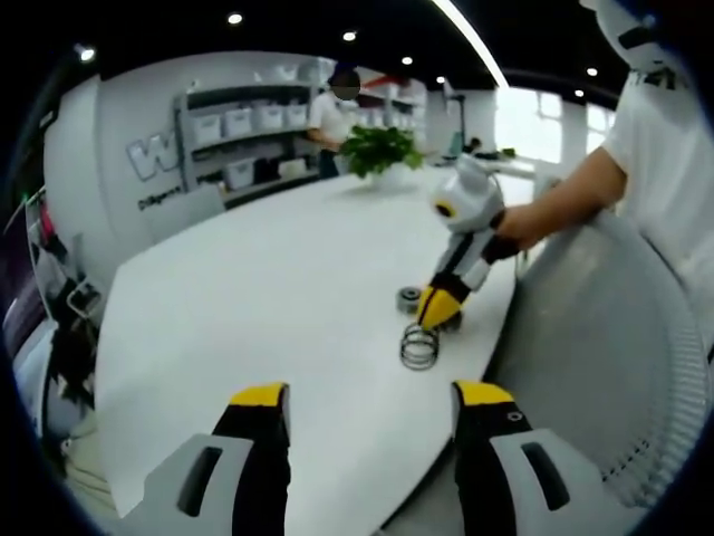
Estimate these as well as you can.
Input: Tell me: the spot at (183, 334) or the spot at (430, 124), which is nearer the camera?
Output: the spot at (183, 334)
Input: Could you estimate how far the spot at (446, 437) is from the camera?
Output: 16.8 cm
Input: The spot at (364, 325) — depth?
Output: 30.5 cm
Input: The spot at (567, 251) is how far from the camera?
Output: 25.1 cm
